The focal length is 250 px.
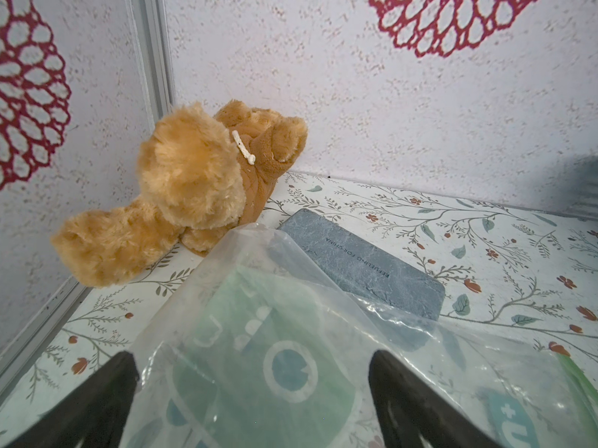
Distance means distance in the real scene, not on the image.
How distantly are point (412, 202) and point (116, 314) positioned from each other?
15.89 inches

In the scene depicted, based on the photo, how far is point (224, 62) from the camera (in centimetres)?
37.5

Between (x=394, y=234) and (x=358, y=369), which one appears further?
(x=394, y=234)

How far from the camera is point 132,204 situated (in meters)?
0.204

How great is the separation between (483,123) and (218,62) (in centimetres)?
40.3

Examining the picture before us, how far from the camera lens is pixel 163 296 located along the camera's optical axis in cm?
22.6

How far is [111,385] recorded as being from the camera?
72 mm

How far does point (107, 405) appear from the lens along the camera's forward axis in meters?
0.070

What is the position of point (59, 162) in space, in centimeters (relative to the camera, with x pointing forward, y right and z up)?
(23.6, -26.3, 6.4)

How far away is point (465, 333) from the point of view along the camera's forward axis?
259mm

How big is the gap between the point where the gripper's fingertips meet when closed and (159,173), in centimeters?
10.1

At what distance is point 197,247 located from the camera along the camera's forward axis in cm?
25.0

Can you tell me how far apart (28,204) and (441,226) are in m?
0.488

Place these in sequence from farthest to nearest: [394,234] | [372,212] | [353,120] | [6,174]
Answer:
[353,120] > [372,212] > [394,234] > [6,174]

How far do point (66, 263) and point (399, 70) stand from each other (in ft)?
1.448

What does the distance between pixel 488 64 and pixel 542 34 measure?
51 mm

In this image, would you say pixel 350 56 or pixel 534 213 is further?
pixel 534 213

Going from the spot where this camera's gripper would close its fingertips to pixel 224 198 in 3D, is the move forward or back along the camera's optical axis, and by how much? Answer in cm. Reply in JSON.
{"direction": "forward", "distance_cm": 6.0}

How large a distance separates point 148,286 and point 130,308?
2.5cm

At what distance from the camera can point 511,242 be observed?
0.369m

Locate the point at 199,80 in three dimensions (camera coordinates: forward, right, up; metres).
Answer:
(0.392, -0.166, 0.223)

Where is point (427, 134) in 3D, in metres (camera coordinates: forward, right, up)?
(0.426, 0.193, 0.130)

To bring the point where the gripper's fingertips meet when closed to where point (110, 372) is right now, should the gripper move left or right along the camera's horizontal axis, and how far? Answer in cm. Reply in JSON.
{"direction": "left", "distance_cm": 4.5}

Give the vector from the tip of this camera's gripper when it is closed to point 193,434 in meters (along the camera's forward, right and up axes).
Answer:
(0.063, -0.054, -0.081)

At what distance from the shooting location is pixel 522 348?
0.259 meters

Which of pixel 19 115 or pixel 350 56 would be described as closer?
pixel 19 115

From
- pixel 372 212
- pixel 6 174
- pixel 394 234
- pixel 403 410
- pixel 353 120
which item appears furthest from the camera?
pixel 353 120
